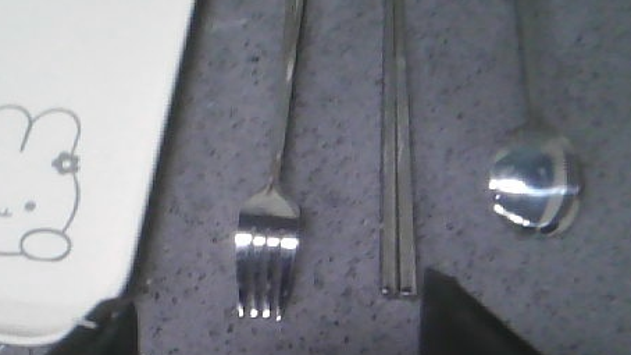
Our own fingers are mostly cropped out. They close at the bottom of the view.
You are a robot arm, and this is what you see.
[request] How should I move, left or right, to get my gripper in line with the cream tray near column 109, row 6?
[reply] left
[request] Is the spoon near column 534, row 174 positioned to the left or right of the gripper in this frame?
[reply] right
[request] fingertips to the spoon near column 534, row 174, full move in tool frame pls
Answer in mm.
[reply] 107 millimetres to the right, 37 millimetres down, 170 millimetres forward
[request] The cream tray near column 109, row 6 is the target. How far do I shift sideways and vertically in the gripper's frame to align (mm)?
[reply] 83 millimetres to the left, 22 millimetres up
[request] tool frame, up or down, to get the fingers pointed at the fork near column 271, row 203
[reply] down
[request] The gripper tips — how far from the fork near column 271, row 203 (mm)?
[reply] 168 millimetres
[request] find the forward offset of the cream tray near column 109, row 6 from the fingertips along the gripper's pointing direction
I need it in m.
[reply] 0.241 metres
